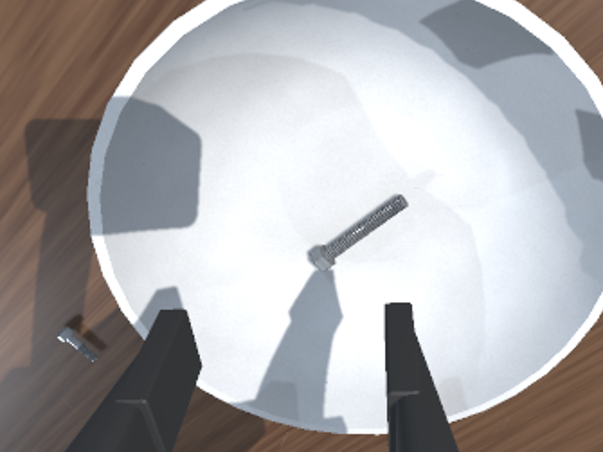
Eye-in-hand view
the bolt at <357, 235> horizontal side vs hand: Right
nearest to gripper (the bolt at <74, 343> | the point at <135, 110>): The point at <135, 110>
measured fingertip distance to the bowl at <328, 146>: 6.5cm
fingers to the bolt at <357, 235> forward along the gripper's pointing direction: 5.3cm
